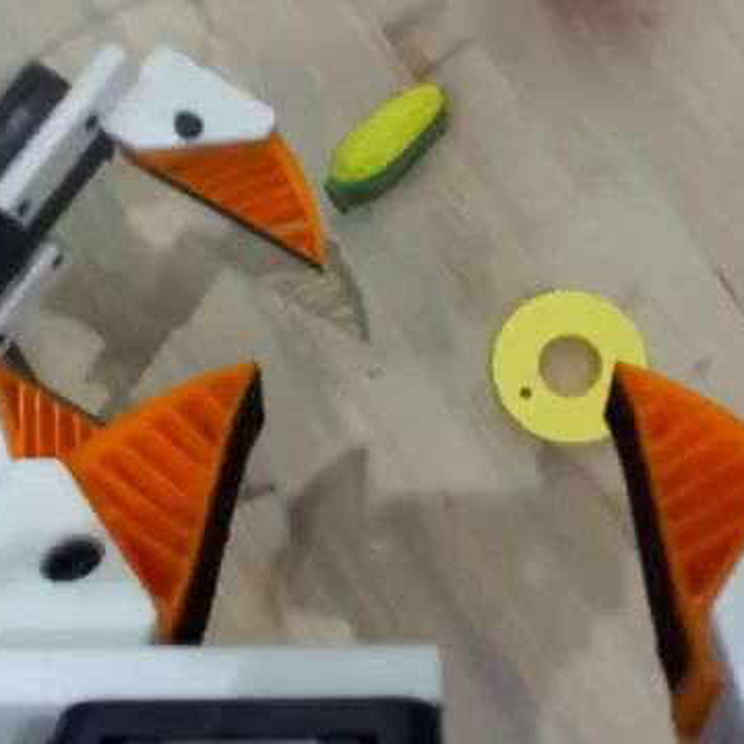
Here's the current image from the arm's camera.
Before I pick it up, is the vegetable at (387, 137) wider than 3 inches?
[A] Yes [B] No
[B] No
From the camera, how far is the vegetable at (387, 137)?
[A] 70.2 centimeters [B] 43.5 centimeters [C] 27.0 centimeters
[B] 43.5 centimeters
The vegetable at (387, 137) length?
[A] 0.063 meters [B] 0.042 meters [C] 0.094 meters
[C] 0.094 meters
